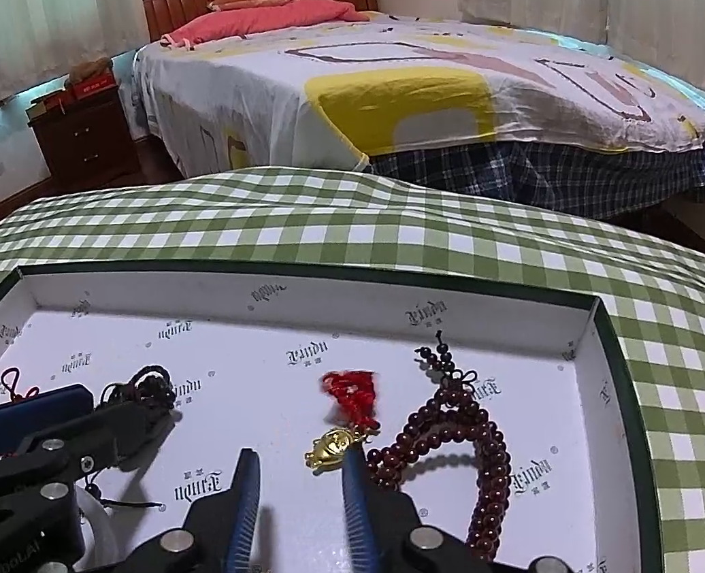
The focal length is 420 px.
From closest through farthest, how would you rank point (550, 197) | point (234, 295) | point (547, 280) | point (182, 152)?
1. point (234, 295)
2. point (547, 280)
3. point (550, 197)
4. point (182, 152)

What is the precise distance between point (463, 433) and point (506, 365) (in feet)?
0.165

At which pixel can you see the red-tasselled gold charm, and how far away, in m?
(329,451), 0.142 m

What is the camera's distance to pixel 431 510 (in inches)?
4.98

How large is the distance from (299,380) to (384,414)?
0.040 metres

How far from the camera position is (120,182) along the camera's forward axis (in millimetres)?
1761

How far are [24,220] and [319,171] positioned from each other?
1.267 feet

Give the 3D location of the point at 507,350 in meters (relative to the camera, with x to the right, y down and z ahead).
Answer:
(0.071, 0.027, 0.181)

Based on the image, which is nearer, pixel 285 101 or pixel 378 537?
pixel 378 537

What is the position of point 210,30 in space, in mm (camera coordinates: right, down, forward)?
(-580, -1195, 1562)

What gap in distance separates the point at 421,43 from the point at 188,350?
0.723 m

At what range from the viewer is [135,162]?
1821 millimetres

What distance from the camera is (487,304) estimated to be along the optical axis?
0.566 ft

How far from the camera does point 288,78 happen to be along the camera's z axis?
0.392m

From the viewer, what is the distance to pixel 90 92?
153.5 cm

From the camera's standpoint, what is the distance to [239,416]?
158 mm

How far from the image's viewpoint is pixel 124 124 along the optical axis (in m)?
1.695

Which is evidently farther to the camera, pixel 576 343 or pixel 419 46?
pixel 419 46
